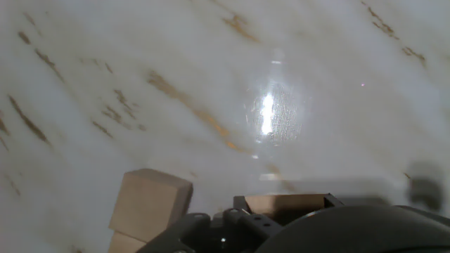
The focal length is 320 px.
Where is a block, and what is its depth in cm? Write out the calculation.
Location: (155, 193)
Opposite edges: (140, 239), (161, 172)
Apparent size = sqrt((161 - 140)**2 + (239 - 172)**2) = 70 px
Physical size ~ 6.1 cm
Depth = focal length * physical size / apparent size = 320 * 6.1 / 70 = 27.9 cm
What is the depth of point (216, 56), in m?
0.317
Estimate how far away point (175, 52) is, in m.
0.323
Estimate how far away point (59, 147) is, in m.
0.333
